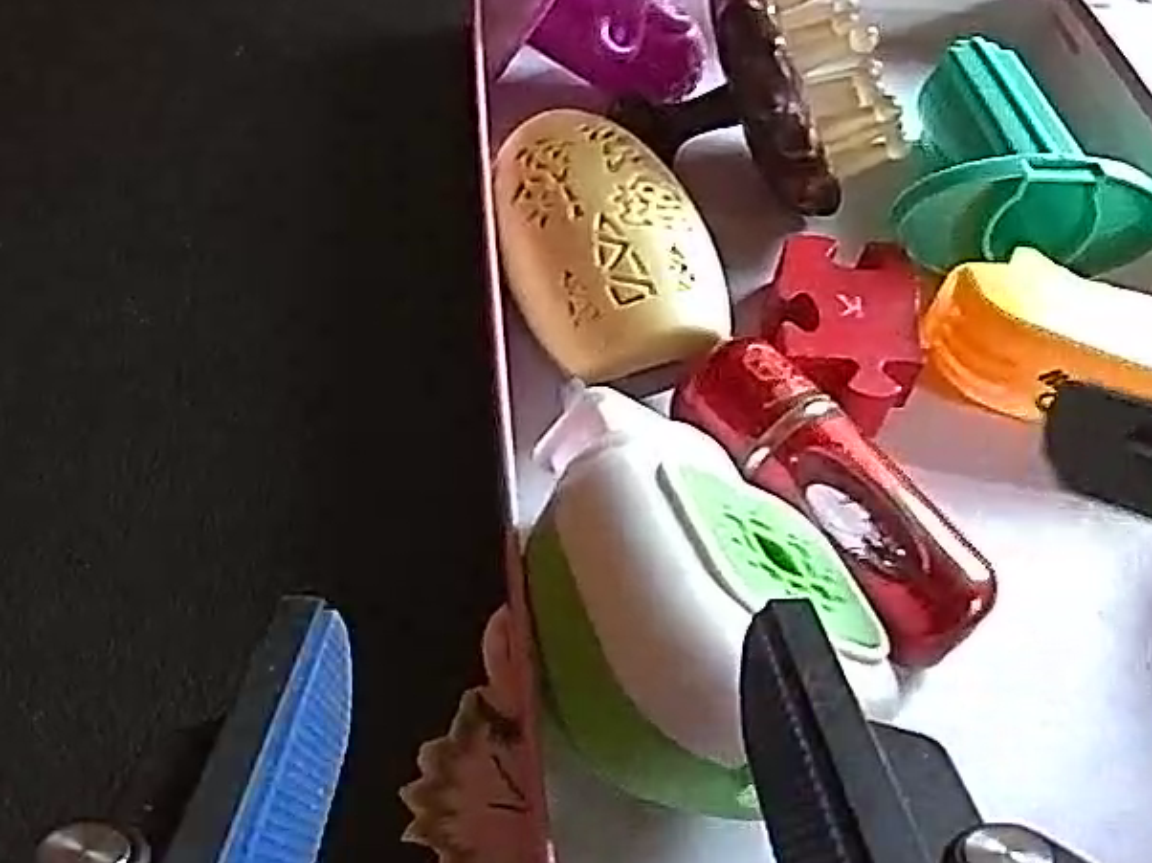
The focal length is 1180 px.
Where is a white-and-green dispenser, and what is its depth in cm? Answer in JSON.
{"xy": [682, 607], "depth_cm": 15.1}
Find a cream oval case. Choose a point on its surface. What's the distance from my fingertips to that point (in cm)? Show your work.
Where the fingertips would meet: at (540, 623), depth ≈ 13.1 cm
Cream oval case: at (609, 240), depth ≈ 23.5 cm
Forward = object depth − fingertip depth = 23.5 − 13.1 = 10.4 cm
Right of the fingertips ≈ 1.4 cm
Down from the fingertips ≈ -5.0 cm
Straight-line distance = √(forward² + right² + down²) = √(10.4² + 1.4² + (-5.0)²) = 11.6 cm
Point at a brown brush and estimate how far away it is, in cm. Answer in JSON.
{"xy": [779, 88], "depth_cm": 25.0}
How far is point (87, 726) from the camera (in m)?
0.18
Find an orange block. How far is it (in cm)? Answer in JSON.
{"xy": [1064, 337], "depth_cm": 23.2}
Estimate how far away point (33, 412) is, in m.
0.22
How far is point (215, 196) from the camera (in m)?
0.27
